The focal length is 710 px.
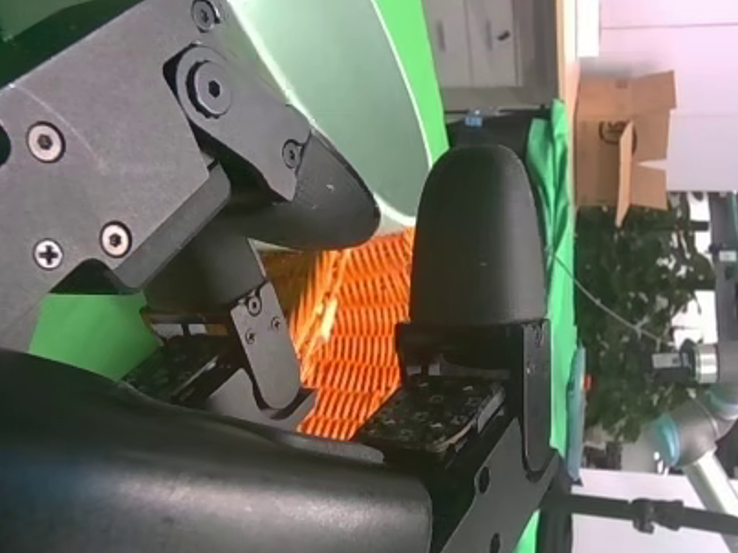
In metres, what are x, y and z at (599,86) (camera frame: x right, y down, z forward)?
(0.741, -0.608, 2.260)

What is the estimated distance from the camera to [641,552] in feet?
4.741

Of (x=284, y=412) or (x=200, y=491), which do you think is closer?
(x=200, y=491)

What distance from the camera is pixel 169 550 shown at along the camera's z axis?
71 mm

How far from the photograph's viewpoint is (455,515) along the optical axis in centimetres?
11.7

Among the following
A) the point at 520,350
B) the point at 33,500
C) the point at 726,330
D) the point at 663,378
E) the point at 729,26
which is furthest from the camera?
the point at 726,330

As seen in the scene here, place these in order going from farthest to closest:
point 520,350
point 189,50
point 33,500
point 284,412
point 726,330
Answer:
1. point 726,330
2. point 284,412
3. point 520,350
4. point 189,50
5. point 33,500

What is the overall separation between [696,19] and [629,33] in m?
0.206

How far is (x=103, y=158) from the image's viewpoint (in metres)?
0.101

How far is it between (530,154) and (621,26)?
1305mm

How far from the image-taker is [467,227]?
0.148 m

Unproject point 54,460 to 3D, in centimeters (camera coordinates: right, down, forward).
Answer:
(-3.0, 1.7, 6.9)

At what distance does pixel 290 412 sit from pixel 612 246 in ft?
12.909

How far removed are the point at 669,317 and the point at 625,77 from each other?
1.891 meters

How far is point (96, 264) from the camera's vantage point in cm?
10.1

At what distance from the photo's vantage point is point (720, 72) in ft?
7.352

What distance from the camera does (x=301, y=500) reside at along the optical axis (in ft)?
0.274

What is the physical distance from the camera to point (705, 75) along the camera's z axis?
7.430 ft

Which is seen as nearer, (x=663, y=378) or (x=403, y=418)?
(x=403, y=418)

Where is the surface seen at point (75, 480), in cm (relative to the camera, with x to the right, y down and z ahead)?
(-2.7, 1.9, 6.9)

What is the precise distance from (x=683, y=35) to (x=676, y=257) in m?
2.049

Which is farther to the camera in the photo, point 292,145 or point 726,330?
point 726,330

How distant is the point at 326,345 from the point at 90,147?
0.388m
